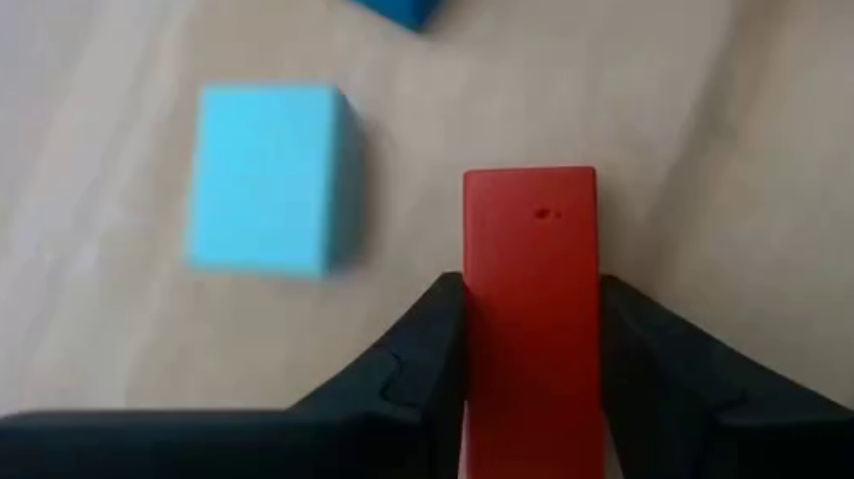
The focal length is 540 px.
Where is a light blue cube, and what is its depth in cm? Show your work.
Pixel: (277, 160)
Edge pixels: (268, 272), (287, 87)
Size in the image = √((287 - 268)² + (272 - 87)²) = 186 px
Real size ≈ 3.5 cm
Distance from the camera = focal length · real size / size in the image = 540 · 3.5 / 186 = 10.2 cm
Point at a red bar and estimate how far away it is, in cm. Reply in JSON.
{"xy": [535, 421], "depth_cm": 9.0}
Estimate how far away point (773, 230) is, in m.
0.10
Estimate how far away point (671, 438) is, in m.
0.07
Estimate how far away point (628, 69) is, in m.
0.11
